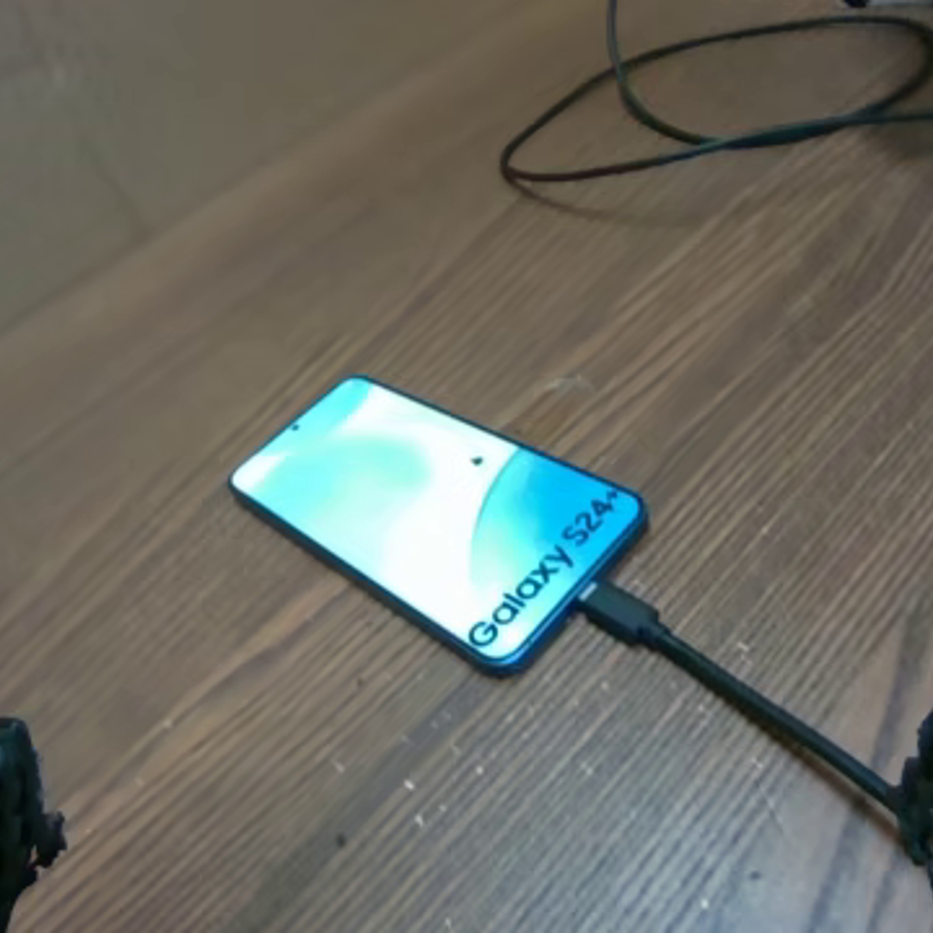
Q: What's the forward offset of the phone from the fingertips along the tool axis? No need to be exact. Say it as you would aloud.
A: seventeen centimetres
